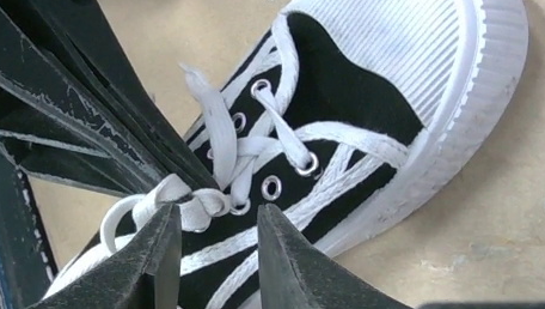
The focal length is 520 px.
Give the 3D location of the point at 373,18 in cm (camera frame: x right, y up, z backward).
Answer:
(3.3, 4.5, -17.7)

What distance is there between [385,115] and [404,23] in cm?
3.0

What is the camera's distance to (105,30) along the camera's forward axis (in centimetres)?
15.6

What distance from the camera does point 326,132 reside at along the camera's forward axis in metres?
0.176

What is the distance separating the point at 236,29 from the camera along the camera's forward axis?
27.3 cm

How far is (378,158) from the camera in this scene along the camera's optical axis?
16.8 centimetres

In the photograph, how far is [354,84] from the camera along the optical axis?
0.178 meters

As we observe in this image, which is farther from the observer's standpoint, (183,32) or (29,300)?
(29,300)

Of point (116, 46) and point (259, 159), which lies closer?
point (116, 46)

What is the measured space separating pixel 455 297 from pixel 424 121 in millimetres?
68

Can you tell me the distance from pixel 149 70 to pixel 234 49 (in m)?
0.069

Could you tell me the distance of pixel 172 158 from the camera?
6.44 inches

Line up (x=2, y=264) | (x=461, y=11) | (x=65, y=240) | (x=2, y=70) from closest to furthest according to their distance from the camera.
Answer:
(x=2, y=70), (x=461, y=11), (x=65, y=240), (x=2, y=264)

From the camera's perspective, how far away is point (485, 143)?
19.1 cm

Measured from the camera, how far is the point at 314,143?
17.7 centimetres

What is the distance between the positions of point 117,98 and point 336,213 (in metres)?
0.081

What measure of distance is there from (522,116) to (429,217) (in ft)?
0.156

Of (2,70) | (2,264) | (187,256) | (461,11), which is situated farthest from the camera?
(2,264)

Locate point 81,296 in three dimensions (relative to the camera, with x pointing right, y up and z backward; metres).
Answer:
(-0.030, -0.022, -0.079)

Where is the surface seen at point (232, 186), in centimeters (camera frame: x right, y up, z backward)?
(-1.5, -1.2, -18.8)

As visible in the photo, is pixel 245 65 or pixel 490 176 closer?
pixel 490 176

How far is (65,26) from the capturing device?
0.489 ft

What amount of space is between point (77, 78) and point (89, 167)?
3.9 cm
